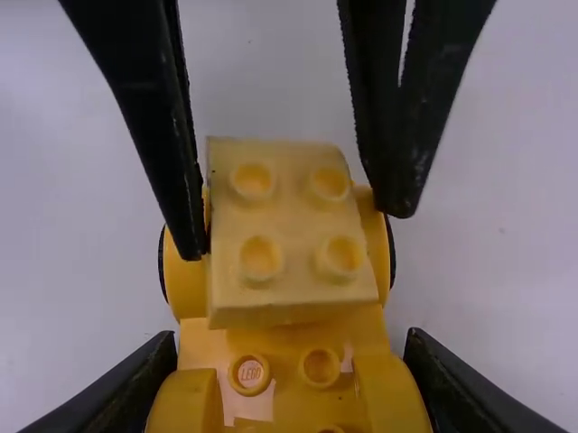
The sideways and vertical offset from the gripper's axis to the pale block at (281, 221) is 0.2 cm to the left and 4.0 cm up.
